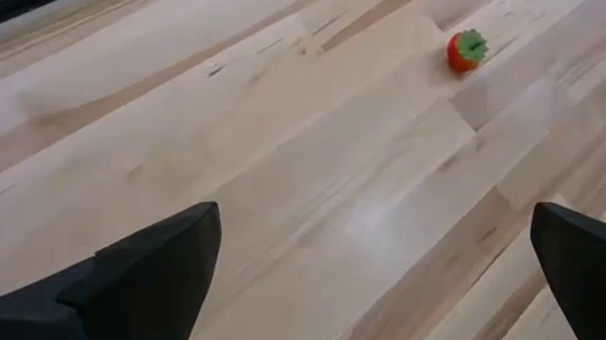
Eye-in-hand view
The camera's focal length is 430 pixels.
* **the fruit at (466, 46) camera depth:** 36.9 cm
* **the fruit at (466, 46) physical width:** 3.3 cm
